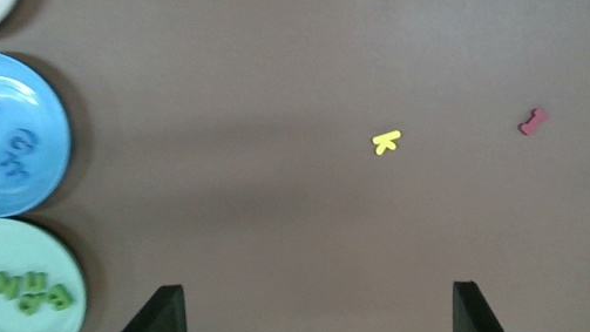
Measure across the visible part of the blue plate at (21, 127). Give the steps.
Real size ≈ 17.6 cm
Edge pixels: (21, 63), (21, 212)
Size in the image = 212 - 63 = 149 px
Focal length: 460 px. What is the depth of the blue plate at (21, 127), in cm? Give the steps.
Distance = focal length * real size / size in the image = 460 * 17.6 / 149 = 54.3 cm
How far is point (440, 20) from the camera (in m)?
0.528
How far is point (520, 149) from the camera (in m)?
0.547
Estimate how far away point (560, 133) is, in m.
0.544
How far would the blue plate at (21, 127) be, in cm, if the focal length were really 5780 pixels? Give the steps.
Distance = focal length * real size / size in the image = 5780 * 17.6 / 149 = 682.7 cm
